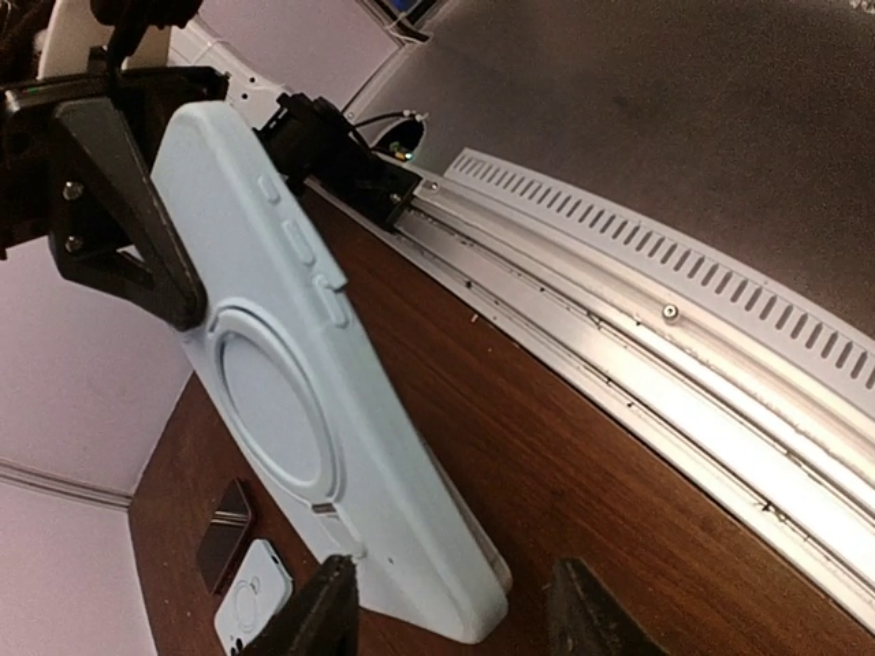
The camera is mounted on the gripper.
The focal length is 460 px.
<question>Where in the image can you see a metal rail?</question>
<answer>column 643, row 350</answer>
